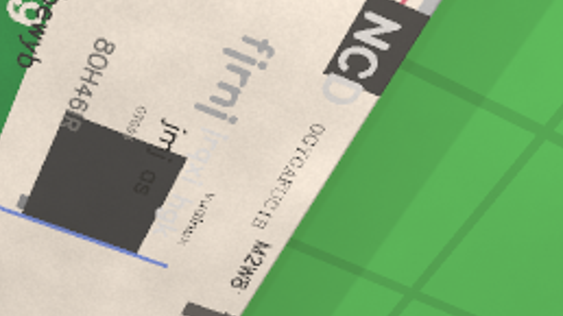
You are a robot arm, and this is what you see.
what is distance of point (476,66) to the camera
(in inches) 8.9 in
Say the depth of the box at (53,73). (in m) 0.182 m
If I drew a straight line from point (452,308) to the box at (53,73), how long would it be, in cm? 14.5 cm
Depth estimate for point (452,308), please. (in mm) 267 mm
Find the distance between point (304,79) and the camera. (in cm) 19.1 cm
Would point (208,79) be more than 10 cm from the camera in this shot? Yes
